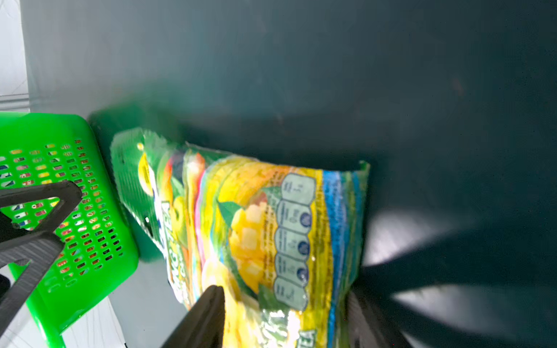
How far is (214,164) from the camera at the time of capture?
0.10 meters

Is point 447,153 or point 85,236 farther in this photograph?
point 85,236

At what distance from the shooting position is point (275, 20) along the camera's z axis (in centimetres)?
8.9

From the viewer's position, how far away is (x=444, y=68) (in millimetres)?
62

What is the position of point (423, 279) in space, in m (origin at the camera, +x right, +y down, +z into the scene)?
(0.047, 0.032, 0.081)

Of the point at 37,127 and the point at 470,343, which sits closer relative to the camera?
the point at 470,343

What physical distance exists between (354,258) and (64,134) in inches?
12.25

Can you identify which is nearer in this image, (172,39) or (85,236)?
(172,39)

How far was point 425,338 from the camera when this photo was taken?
3.38 inches

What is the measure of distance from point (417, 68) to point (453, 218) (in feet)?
0.13

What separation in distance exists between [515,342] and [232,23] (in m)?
0.14

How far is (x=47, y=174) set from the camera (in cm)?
24.2

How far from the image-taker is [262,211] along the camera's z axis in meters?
0.08

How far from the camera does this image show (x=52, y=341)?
243mm

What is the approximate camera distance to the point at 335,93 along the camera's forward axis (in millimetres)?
83

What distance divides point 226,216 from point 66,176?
0.26 meters

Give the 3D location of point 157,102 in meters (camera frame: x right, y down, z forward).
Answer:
(-0.084, -0.046, 0.164)
